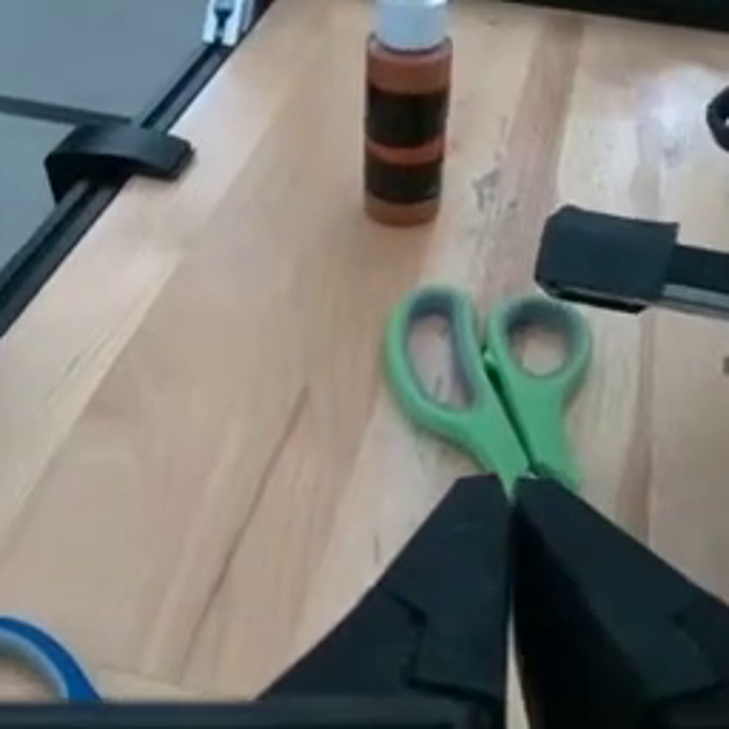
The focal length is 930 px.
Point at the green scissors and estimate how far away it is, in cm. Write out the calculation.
Location: (505, 422)
Edge pixels: (389, 380), (567, 399)
Apparent span = √((567 − 389)² + (399 − 380)²) = 179 px
True span ≈ 6.0 cm
Depth = focal length × true span ÷ apparent span = 930 × 6.0 ÷ 179 = 31.2 cm
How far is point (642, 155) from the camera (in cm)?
43.9
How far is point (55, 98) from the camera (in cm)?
195.3
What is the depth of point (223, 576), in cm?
25.9
